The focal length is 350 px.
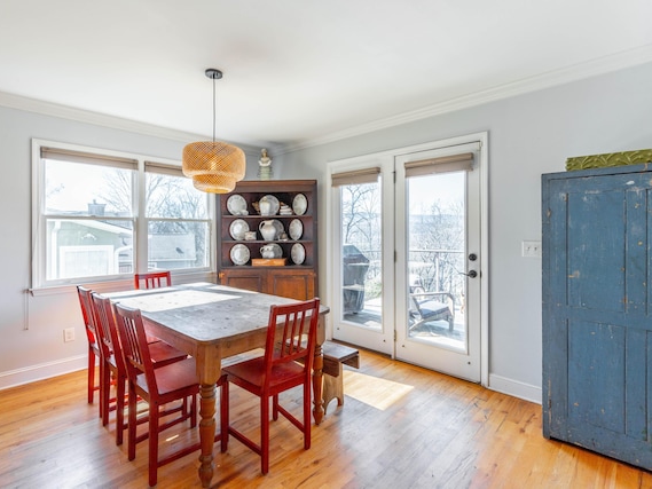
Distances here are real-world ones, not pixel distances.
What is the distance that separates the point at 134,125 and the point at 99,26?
5.83ft

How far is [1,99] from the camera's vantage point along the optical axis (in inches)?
111

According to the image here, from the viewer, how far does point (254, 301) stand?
255 centimetres

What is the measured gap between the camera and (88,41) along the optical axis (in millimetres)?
2071

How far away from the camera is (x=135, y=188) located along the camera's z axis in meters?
3.64

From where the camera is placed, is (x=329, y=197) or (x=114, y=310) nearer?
(x=114, y=310)

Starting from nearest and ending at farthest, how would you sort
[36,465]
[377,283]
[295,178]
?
1. [36,465]
2. [377,283]
3. [295,178]

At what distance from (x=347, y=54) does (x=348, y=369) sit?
2604 millimetres

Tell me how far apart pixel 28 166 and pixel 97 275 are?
1112 millimetres

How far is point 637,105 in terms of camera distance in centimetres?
225

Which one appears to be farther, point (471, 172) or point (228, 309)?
point (471, 172)

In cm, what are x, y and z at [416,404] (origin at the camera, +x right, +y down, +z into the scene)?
(67, 119, 259)

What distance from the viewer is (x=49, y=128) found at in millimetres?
3092

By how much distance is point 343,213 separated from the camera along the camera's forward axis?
3.99 metres

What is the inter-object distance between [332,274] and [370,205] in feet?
3.03

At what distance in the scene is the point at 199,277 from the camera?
162 inches

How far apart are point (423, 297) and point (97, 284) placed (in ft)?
10.3

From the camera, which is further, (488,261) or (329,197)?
(329,197)

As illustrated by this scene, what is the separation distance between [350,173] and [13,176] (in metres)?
3.04

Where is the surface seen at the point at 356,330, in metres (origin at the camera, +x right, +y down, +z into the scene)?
(0.34, 0.95, 3.87)

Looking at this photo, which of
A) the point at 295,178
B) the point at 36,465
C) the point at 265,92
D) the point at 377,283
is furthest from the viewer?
the point at 295,178

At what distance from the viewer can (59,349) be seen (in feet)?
10.3

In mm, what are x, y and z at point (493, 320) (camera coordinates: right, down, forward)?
(1362, 616, 2862)
